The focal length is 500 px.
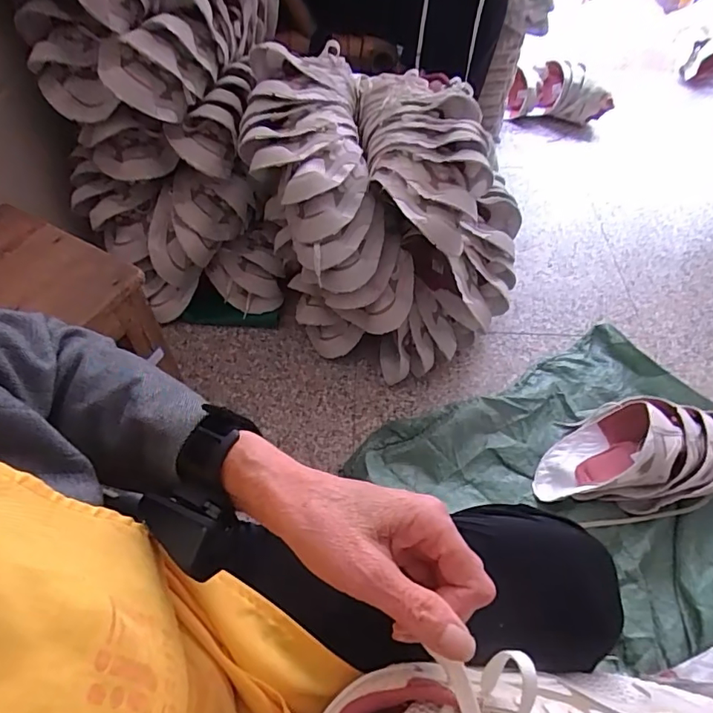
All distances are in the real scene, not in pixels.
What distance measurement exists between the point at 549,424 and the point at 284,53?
670mm

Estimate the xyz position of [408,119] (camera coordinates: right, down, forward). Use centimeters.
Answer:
(6.8, -30.9, 65.8)

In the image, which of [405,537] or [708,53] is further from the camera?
[708,53]

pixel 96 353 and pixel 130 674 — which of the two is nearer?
pixel 130 674

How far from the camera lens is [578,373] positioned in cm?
86.2

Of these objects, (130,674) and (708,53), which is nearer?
(130,674)

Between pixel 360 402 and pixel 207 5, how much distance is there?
1.971 ft

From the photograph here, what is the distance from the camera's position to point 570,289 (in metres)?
0.982

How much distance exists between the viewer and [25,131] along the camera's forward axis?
2.380 feet

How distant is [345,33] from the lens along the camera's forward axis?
0.884 metres

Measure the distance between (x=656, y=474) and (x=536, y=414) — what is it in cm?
18.4

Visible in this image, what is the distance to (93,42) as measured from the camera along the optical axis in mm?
696

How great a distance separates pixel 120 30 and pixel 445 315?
600 mm

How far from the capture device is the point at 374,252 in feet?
2.361

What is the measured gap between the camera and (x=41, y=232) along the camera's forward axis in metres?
0.535

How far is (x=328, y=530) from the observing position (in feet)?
0.777

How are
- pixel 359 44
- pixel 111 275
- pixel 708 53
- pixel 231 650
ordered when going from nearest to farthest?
1. pixel 231 650
2. pixel 111 275
3. pixel 359 44
4. pixel 708 53

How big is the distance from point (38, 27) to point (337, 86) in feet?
1.380

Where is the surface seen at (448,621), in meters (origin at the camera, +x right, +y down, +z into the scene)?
(0.042, 0.120, 0.228)

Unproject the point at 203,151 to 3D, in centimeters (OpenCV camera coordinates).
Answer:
(-22.2, -29.8, 72.9)

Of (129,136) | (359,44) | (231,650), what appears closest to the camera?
(231,650)

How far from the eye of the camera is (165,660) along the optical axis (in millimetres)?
246

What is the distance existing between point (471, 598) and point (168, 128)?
0.710 m
